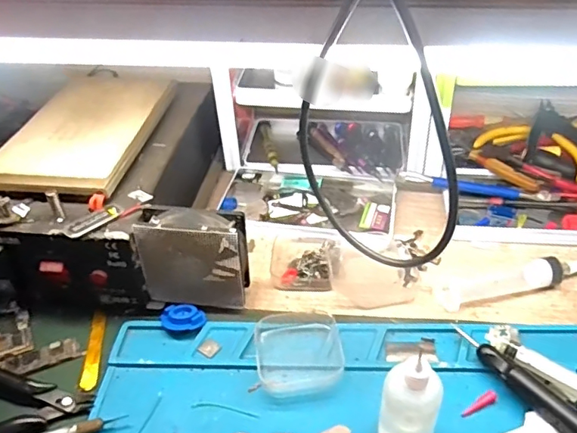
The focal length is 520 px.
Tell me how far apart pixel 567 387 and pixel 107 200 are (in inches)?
14.51

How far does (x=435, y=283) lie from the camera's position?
0.45m

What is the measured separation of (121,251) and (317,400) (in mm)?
184

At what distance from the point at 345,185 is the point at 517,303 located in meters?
0.22

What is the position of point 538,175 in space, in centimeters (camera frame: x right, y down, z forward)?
(26.1, -4.3, 52.8)

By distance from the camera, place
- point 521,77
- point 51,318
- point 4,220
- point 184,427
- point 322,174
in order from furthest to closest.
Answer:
point 322,174 → point 521,77 → point 51,318 → point 4,220 → point 184,427

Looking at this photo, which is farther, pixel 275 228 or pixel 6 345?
pixel 275 228

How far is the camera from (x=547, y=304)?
0.43 meters

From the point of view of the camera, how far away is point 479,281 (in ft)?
1.47

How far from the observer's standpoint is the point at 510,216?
512mm

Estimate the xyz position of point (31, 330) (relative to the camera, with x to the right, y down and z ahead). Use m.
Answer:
(-0.211, 0.093, 0.431)

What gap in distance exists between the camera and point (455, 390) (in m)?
0.37

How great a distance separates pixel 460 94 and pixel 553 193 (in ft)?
0.55

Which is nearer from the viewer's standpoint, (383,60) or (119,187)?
(119,187)

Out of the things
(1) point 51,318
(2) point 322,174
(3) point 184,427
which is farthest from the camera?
(2) point 322,174

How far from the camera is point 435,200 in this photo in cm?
54.9

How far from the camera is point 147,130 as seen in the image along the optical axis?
0.48 metres

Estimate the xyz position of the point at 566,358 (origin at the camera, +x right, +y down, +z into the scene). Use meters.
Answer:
(0.209, 0.106, 0.379)

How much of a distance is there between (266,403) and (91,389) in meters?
0.13

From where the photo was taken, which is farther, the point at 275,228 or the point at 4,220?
the point at 275,228

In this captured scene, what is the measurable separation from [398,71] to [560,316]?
0.27 metres

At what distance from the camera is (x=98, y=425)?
0.36m

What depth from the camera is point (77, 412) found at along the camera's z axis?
14.79 inches
